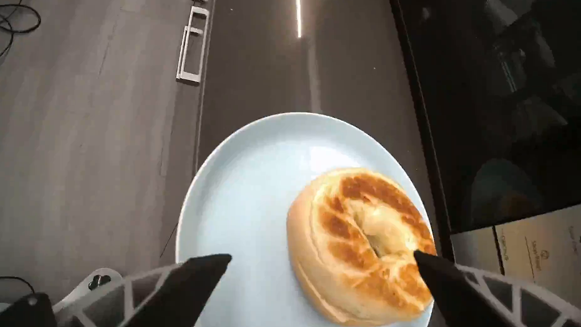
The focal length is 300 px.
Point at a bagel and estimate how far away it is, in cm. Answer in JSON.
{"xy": [355, 229], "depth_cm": 17.6}
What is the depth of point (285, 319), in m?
0.174
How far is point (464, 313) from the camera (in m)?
0.083
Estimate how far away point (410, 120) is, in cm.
30.1
